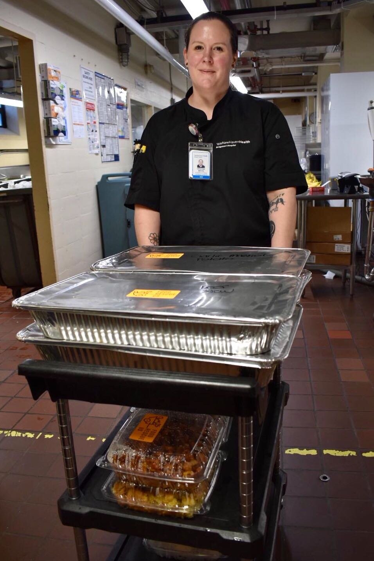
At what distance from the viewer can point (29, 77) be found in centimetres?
384

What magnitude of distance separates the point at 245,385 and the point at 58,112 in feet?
12.8

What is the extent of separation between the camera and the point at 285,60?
1027 cm

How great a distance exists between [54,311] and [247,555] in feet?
1.84

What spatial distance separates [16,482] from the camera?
6.08 ft

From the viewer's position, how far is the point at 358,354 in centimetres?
294

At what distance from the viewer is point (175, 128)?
1517 mm

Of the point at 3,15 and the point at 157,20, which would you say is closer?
the point at 3,15

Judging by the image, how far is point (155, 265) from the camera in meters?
1.07

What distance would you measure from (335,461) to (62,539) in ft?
3.55

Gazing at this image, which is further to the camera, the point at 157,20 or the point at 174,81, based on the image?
the point at 174,81

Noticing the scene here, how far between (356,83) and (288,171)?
5.21 meters

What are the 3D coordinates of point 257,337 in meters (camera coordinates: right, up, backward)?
(0.11, -0.09, -0.75)

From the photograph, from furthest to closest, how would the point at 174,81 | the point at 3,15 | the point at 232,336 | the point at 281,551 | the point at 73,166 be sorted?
the point at 174,81, the point at 73,166, the point at 3,15, the point at 281,551, the point at 232,336

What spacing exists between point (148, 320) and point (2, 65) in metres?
9.32

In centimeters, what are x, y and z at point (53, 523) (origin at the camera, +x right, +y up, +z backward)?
(-47, -85, -163)

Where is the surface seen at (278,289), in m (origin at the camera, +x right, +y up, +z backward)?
(0.17, -0.02, -0.86)

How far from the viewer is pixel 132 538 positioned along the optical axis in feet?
4.28

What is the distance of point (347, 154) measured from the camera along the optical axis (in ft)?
19.7

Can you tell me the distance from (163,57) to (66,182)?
3.36m

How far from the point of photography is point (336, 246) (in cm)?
417

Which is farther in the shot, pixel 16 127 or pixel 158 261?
pixel 16 127

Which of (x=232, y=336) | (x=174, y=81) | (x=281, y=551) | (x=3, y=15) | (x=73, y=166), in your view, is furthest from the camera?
(x=174, y=81)
